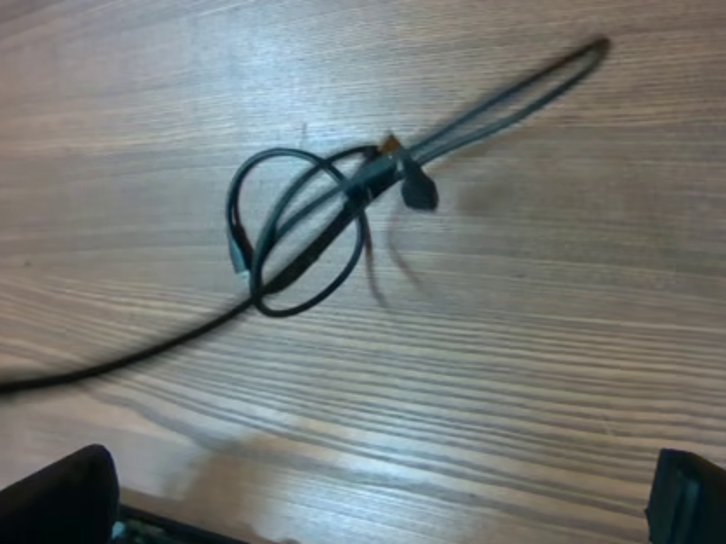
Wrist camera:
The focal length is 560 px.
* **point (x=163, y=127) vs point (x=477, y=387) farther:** point (x=163, y=127)
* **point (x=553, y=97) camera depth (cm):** 33.8
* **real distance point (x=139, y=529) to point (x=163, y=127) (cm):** 38.4
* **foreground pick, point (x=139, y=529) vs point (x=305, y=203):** point (x=305, y=203)
